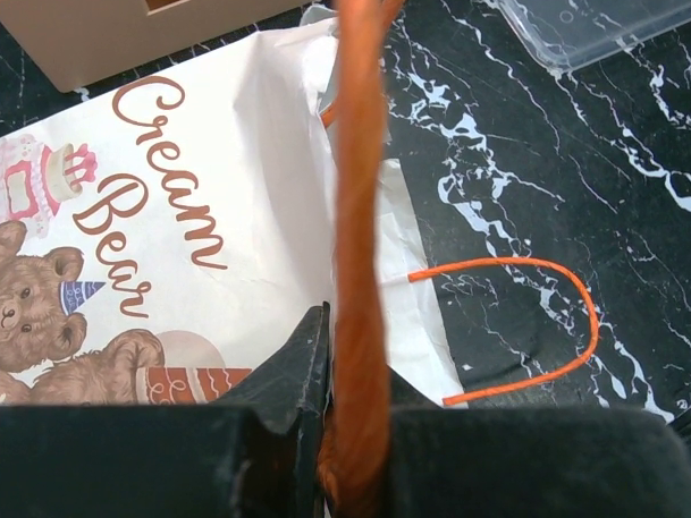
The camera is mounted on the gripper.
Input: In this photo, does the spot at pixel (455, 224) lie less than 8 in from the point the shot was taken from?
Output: nope
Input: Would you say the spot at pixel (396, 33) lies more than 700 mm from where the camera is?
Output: nope
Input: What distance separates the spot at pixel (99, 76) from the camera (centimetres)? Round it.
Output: 35 cm
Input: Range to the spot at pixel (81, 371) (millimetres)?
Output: 292 mm
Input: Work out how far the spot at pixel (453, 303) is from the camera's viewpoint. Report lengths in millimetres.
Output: 327 mm
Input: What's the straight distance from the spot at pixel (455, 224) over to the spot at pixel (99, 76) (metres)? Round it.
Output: 0.28 m
